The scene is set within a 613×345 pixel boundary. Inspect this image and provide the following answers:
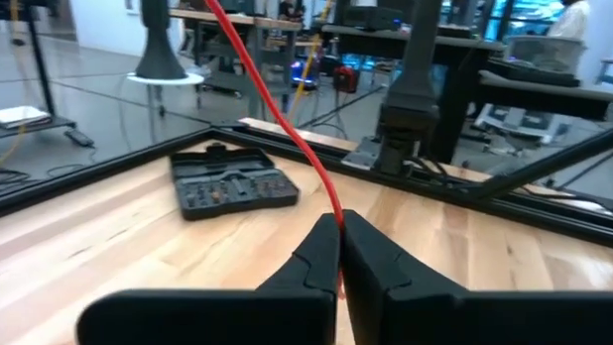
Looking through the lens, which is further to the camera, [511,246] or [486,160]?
[486,160]

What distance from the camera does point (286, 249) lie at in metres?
0.36

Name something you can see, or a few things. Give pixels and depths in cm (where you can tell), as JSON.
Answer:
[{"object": "open black tool case", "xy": [232, 182], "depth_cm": 45.3}, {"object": "red wire", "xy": [335, 212]}]

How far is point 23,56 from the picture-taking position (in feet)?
6.91

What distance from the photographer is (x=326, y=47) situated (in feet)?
3.21

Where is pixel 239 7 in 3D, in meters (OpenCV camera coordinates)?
(-0.754, -1.860, 3.612)

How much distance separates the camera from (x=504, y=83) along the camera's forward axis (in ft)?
2.56

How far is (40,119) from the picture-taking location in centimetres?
229.5

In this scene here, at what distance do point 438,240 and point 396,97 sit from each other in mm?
218

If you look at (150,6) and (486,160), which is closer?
(150,6)

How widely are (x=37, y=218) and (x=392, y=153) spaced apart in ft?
1.60

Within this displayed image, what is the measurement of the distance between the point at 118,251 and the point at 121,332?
351mm

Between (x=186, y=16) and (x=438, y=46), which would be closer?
(x=438, y=46)

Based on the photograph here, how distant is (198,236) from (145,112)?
331.4 centimetres

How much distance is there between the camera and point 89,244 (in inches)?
13.26

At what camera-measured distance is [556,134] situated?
2.20 meters

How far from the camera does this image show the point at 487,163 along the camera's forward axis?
2718 mm

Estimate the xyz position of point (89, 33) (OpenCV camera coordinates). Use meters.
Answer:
(-3.348, -2.153, 4.946)
